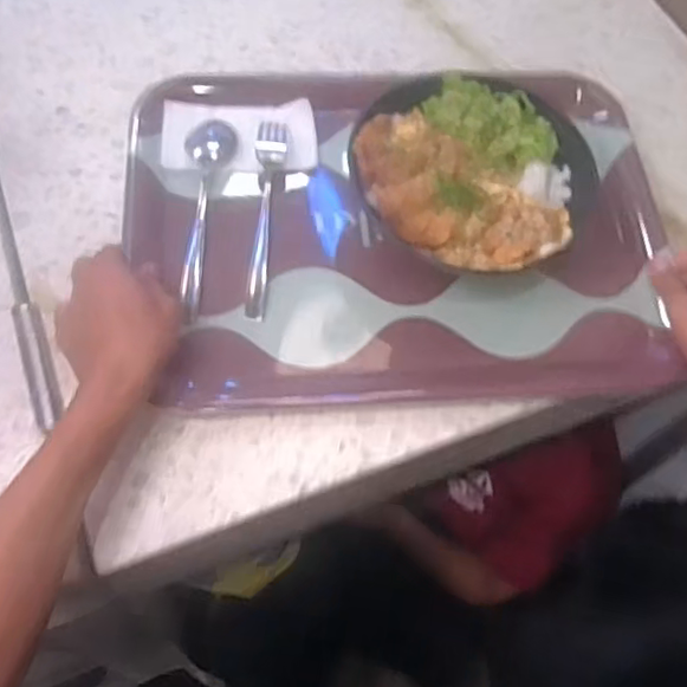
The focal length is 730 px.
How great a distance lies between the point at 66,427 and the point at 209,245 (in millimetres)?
208

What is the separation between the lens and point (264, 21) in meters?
0.737

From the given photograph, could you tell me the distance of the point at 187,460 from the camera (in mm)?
508

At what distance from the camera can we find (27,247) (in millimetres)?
585

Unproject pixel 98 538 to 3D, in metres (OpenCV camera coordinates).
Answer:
(-0.160, 0.127, 0.475)

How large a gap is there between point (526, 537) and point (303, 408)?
64.9 centimetres

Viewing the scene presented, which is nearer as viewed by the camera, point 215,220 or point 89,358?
point 89,358

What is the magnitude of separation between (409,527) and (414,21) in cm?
71.4

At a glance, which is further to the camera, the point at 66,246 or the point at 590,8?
the point at 590,8

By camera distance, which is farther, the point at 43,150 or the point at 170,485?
the point at 43,150

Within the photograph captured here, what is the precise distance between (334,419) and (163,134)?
291mm

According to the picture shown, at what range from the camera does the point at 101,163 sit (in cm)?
63.0

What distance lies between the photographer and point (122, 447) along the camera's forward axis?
1.653 feet

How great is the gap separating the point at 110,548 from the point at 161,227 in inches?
9.85

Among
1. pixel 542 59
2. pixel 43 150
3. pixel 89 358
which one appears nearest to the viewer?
pixel 89 358

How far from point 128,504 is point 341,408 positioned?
162 mm

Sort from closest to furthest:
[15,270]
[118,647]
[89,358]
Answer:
[89,358], [15,270], [118,647]

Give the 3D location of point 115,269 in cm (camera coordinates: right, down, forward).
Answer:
(-15.6, -5.1, 49.6)

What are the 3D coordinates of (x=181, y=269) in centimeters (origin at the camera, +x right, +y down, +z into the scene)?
(-12.6, -5.8, 56.4)

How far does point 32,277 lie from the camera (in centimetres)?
57.1

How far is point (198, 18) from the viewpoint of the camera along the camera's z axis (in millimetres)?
730

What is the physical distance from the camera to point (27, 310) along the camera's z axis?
55.9 cm

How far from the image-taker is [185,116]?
2.064ft
